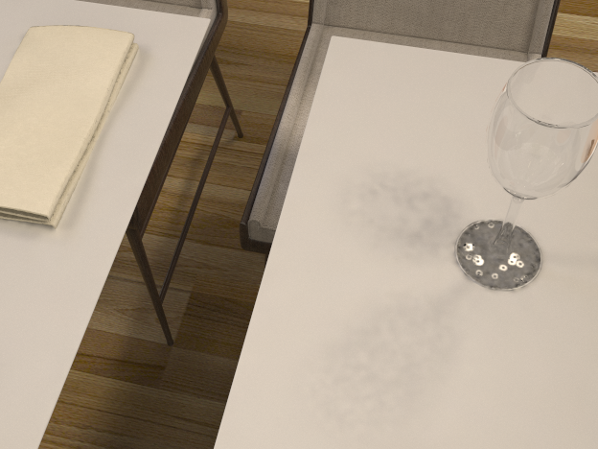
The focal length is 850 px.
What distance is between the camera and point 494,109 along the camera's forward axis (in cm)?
69

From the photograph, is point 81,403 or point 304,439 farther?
point 81,403

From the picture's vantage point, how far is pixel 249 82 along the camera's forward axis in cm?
203

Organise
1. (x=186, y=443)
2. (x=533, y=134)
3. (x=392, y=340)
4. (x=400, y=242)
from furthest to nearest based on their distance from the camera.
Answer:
(x=186, y=443) → (x=400, y=242) → (x=392, y=340) → (x=533, y=134)

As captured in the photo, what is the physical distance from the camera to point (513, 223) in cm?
80

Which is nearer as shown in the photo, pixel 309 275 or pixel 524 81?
pixel 524 81

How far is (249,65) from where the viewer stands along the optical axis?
2065 mm

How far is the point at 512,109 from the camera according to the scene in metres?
0.66

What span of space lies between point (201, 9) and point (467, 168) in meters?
0.76

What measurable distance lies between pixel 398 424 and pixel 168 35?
551 mm

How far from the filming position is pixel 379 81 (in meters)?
0.99

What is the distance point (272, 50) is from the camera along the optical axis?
2095mm

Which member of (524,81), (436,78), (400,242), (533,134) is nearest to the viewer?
(533,134)

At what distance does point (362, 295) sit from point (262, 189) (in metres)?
0.45

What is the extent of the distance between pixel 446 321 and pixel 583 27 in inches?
60.9

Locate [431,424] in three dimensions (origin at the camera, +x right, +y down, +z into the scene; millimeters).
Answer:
(116, 175, 750)

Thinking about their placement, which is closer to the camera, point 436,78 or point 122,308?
point 436,78

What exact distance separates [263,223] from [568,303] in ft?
1.67

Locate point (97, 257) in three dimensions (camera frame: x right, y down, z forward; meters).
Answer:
(-0.20, 0.03, 0.85)

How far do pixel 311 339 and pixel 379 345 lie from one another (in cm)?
6

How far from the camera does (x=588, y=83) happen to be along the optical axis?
0.69 meters

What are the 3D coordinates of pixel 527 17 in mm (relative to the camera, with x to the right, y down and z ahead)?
(365, -331, 1391)

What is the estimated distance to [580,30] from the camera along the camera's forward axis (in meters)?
2.13
